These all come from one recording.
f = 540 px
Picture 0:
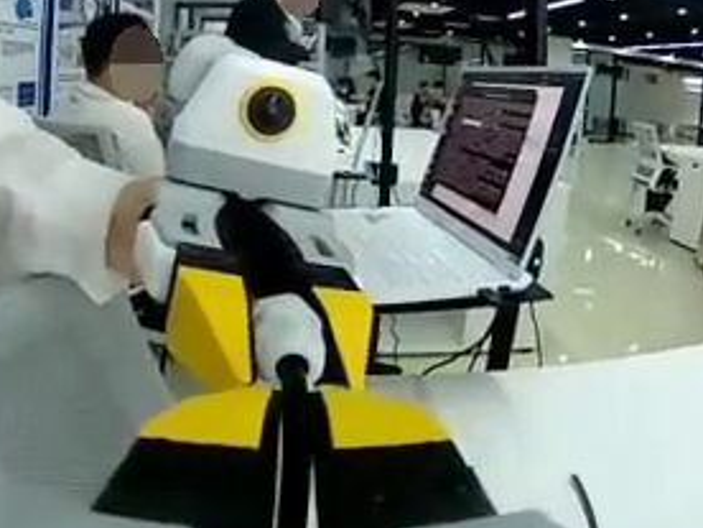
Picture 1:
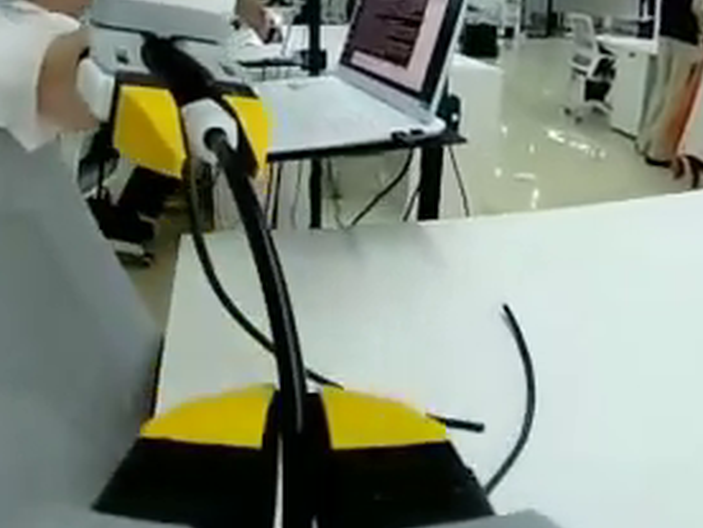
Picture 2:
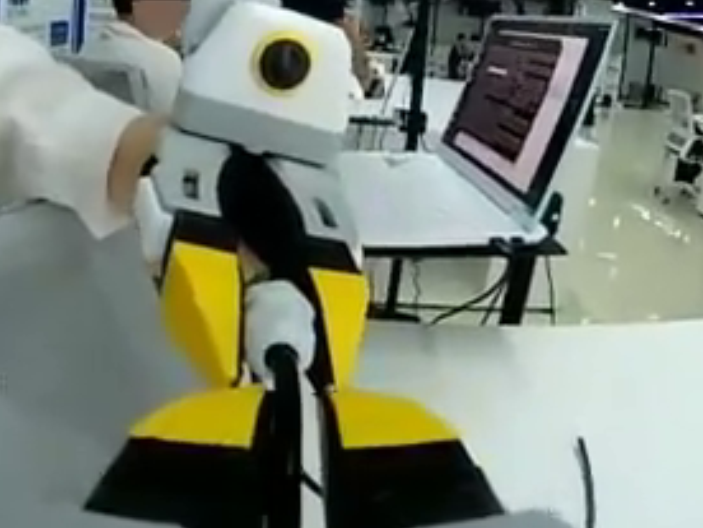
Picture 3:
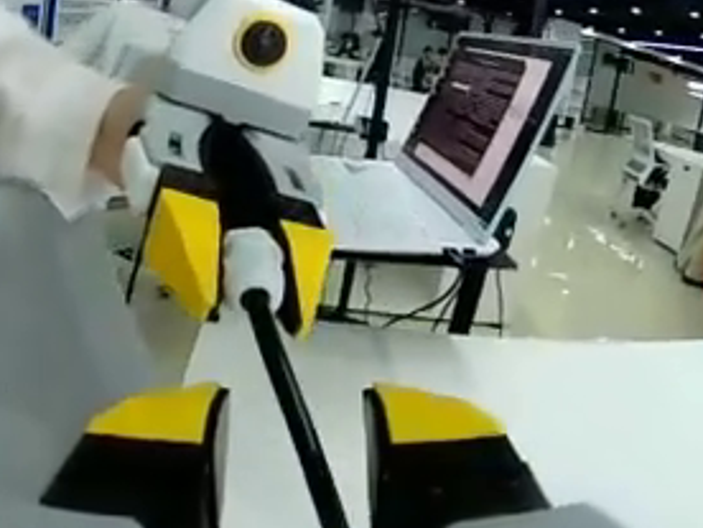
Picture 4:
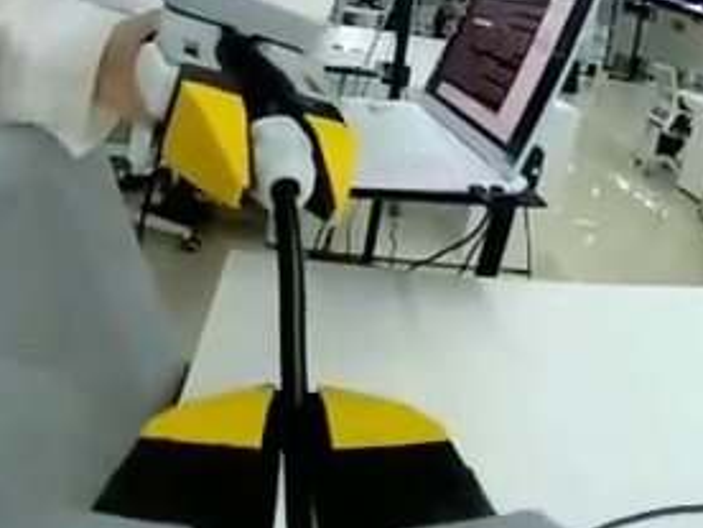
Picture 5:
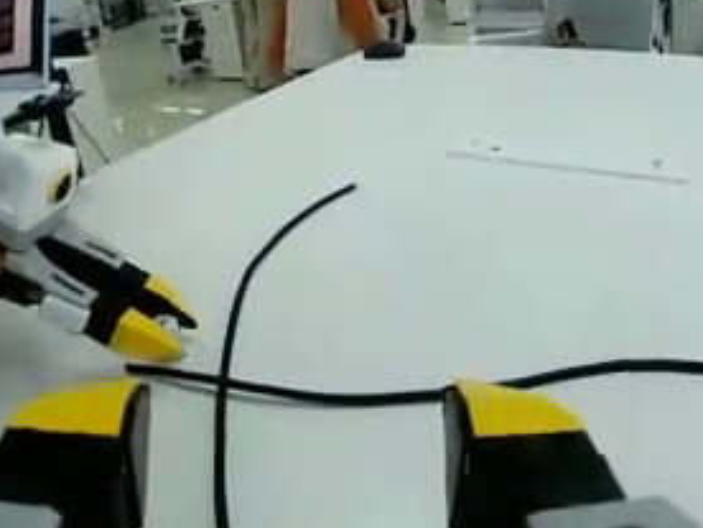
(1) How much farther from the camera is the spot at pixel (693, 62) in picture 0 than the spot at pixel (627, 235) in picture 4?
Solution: 190.7cm.
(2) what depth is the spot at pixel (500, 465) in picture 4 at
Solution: ~40.8cm.
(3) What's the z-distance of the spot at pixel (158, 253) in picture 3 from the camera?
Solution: ~17.1cm.
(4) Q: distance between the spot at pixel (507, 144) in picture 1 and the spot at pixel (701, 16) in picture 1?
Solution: ~159.5cm.
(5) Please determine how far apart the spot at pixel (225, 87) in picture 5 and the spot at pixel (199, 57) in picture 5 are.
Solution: ~51.5cm.
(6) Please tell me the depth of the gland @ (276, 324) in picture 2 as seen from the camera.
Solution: ~15.1cm.
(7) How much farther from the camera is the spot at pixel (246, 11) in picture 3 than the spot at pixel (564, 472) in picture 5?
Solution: 13.8cm.
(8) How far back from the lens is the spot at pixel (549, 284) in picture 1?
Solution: ~58.6cm.
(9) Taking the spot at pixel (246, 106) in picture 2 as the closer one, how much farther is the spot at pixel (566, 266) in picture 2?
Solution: ~245.0cm.
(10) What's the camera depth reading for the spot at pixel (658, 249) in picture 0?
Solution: ~356.2cm.
